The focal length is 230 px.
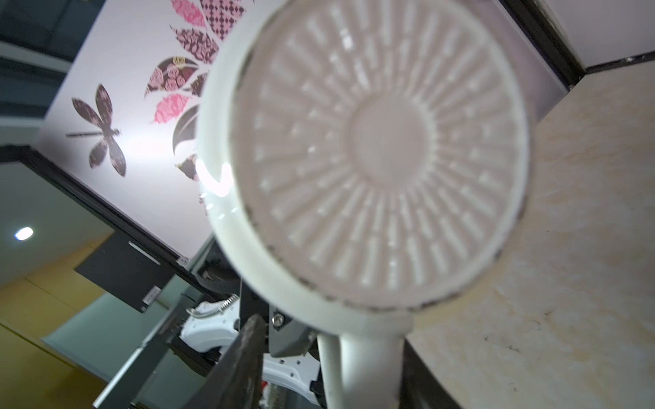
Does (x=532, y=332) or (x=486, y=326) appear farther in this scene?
(x=486, y=326)

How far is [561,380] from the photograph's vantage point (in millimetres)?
267

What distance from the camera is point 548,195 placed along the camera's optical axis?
41.2cm

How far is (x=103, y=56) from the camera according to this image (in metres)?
0.555

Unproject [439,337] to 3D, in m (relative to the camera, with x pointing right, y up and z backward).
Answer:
(0.218, -0.241, -0.411)

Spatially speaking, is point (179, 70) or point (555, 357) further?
point (179, 70)

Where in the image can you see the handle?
(357, 372)

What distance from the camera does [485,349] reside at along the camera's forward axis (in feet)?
1.126

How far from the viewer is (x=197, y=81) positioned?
1.874 ft

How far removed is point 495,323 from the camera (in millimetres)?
354

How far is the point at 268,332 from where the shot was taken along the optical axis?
0.149m

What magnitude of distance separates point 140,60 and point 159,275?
1.960 feet

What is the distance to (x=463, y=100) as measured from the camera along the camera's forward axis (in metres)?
0.057

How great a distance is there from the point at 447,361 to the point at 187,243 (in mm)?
667

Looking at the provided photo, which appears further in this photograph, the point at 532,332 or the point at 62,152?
the point at 62,152

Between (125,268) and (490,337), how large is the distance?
0.946 m

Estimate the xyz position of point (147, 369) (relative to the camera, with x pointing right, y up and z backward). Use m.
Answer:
(-0.500, -0.484, -0.673)

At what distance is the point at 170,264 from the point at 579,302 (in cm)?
83.2
